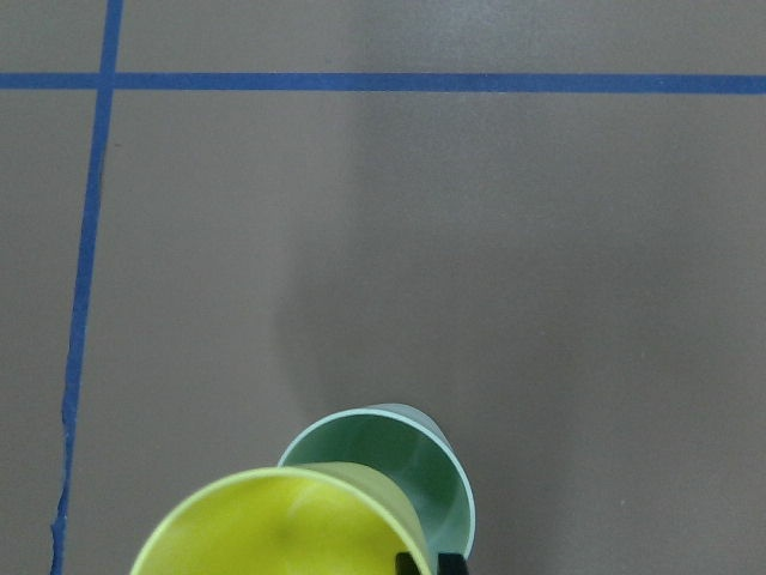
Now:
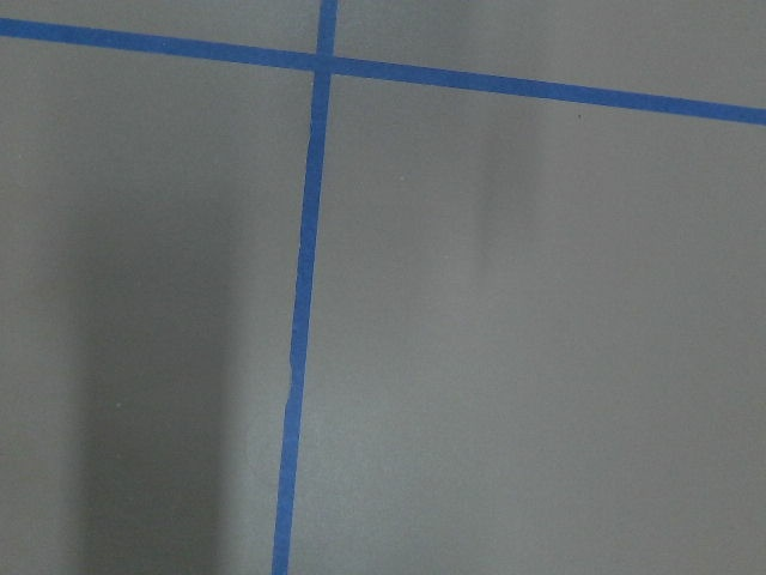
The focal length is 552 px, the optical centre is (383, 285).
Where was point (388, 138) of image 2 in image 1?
out of view
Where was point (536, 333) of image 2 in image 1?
out of view
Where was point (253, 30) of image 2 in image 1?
[760, 57]
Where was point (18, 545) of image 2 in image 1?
out of view
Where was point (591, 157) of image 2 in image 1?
out of view
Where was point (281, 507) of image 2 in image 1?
out of view
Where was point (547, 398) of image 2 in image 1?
out of view
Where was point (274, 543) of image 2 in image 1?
out of view
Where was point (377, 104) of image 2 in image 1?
out of view
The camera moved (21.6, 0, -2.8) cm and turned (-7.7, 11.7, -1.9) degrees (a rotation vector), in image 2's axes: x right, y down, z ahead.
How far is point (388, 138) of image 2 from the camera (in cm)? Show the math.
Match in image 1: out of view, so can't triangulate
Estimated depth: about 33.6 cm
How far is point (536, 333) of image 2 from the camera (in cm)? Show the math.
Match in image 1: out of view, so can't triangulate
Estimated depth: about 35.2 cm
